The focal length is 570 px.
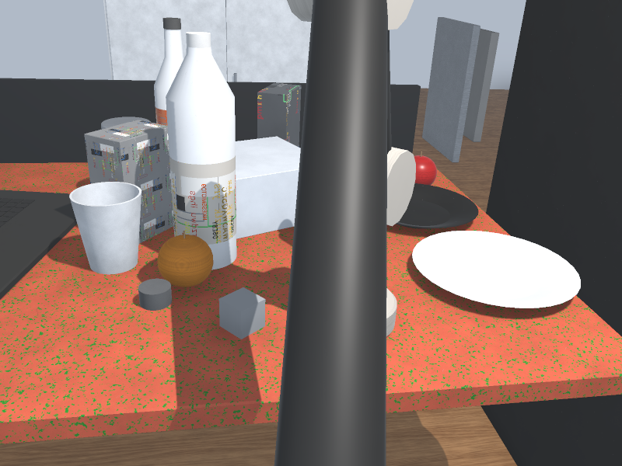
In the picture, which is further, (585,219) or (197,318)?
(585,219)

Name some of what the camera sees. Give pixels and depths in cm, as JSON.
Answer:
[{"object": "cylinder", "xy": [155, 294], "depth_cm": 69.0}, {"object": "plate", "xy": [496, 269], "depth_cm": 83.1}, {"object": "cup", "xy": [109, 224], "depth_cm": 73.5}, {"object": "block", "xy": [242, 312], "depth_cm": 64.0}]

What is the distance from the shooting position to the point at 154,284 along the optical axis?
71.1cm

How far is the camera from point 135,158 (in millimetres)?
811

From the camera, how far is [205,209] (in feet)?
2.488

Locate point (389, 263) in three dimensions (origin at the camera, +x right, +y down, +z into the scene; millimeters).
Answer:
(115, 45, 840)

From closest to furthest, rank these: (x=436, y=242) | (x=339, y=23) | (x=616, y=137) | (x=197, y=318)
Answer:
(x=339, y=23), (x=197, y=318), (x=436, y=242), (x=616, y=137)

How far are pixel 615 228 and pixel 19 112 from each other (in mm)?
1222

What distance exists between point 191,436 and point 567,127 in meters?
1.049

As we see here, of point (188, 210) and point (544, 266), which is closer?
point (188, 210)

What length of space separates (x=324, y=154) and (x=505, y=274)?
1.727ft

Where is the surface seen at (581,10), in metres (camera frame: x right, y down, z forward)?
(0.487, -0.401, 1.026)

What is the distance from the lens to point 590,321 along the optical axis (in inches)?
28.36

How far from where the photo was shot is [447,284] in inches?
30.10

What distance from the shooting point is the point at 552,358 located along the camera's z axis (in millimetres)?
647

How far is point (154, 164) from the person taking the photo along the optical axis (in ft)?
2.783

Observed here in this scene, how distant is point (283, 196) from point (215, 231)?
0.167 m

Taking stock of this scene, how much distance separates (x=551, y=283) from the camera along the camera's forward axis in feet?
2.584
